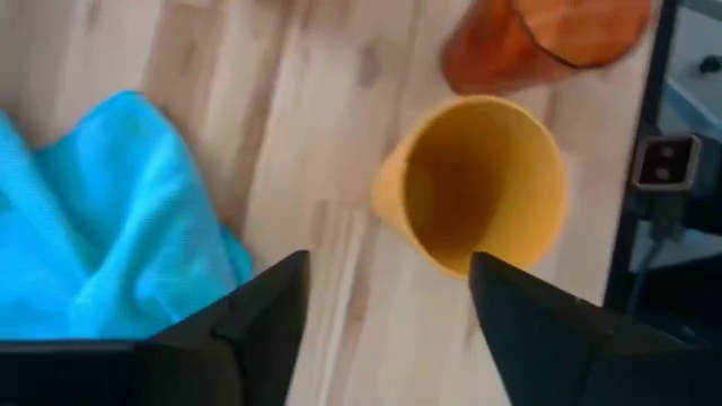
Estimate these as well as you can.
1. Give an estimate of the distance between the point at column 395, row 64 and the point at column 346, row 105.
(a) 5.2 cm (b) 3.6 cm
a
2. The point at column 436, row 116 vs the point at column 346, row 105: is the first one farther from the camera?
(a) No (b) Yes
a
3. Where along the depth axis is the point at column 36, row 212, counting from the camera?
(a) 14.6 cm (b) 22.2 cm
b
4. Which is closer: the point at column 572, row 243, the point at column 58, row 87?
(a) the point at column 572, row 243 (b) the point at column 58, row 87
b
